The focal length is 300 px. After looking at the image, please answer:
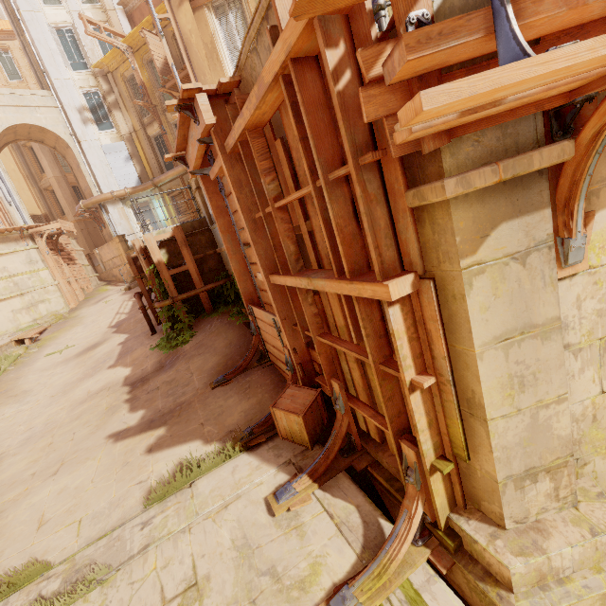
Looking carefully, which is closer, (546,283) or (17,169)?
(546,283)

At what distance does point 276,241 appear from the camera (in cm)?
406

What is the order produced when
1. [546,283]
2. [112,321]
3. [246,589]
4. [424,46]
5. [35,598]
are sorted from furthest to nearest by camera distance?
1. [112,321]
2. [35,598]
3. [246,589]
4. [546,283]
5. [424,46]

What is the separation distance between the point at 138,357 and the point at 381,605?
836 centimetres

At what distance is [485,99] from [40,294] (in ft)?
71.5

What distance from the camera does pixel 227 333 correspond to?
8.16 meters

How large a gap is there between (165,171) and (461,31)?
83.7 feet

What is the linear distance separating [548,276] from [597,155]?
78 centimetres

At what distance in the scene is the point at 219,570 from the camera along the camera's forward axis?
3.30m

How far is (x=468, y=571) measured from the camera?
2.72 metres

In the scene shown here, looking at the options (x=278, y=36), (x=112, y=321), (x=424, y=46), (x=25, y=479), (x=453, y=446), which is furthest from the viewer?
(x=112, y=321)

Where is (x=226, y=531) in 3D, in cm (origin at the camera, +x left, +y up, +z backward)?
(92, -276, -365)

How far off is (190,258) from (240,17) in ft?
34.2

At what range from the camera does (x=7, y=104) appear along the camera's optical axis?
18703 millimetres

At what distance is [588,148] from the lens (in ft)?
6.15

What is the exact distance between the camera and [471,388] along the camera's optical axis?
7.81 ft

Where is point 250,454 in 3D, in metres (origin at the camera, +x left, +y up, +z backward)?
(0.79, -2.28, -4.55)

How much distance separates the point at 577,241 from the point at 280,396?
12.4 ft

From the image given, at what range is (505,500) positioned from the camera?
2566 millimetres

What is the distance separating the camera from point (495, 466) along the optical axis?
2471 mm

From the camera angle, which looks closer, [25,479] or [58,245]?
[25,479]

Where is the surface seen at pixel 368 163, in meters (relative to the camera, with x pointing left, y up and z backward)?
(-0.46, 0.98, -2.12)

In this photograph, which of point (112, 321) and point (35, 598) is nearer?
point (35, 598)
